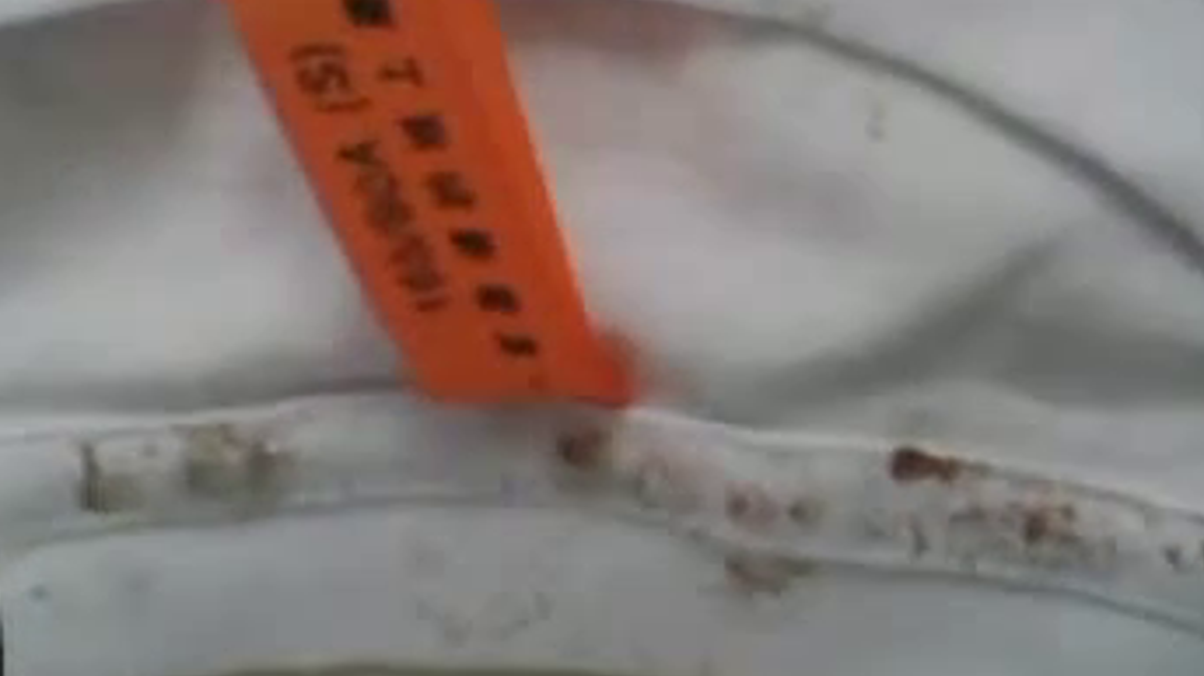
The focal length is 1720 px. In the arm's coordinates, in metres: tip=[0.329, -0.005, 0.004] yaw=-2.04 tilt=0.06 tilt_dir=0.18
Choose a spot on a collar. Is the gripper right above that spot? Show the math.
Collar: at (649, 569)
Going straight down, the gripper lands at: (635, 424)
Offset right in the picture ~ 0.001 m
Offset up in the picture ~ -0.014 m
Picture right, in the arm's axes = (cos(yaw), sin(yaw)) = (cos(-2.04), sin(-2.04)) = (-0.452, -0.892)
Picture up, in the arm's axes = (-sin(yaw), cos(yaw)) = (0.892, -0.452)
Move = offset right * picture right + offset up * picture up = 0.001 * (-0.452, -0.892) + (-0.014) * (0.892, -0.452) = (-0.013, 0.005) m
Target = tip + move = (0.329, -0.005) + (-0.013, 0.005) = (0.316, 0.000) m
Distance to move = sqrt((-0.013)**2 + 0.005**2) = 0.014 m
Lined up (within 0.02 m)? 0.014 < 0.02, so yes
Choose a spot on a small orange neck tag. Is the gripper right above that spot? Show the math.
Small orange neck tag: at (386, 110)
Going straight down, the gripper lands at: (635, 424)
Offset right in the picture ~ -0.018 m
Offset up in the picture ~ 0.031 m
Picture right, in the arm's axes = (cos(yaw), sin(yaw)) = (cos(-2.04), sin(-2.04)) = (-0.452, -0.892)
Picture up, in the arm's axes = (-sin(yaw), cos(yaw)) = (0.892, -0.452)
Move = offset right * picture right + offset up * picture up = -0.018 * (-0.452, -0.892) + 0.031 * (0.892, -0.452) = (0.036, 0.002) m
Target = tip + move = (0.329, -0.005) + (0.036, 0.002) = (0.365, -0.003) m
Distance to move = sqrt(0.036**2 + 0.002**2) = 0.036 m
Lined up (within 0.02 m)? 0.036 >= 0.02, so no
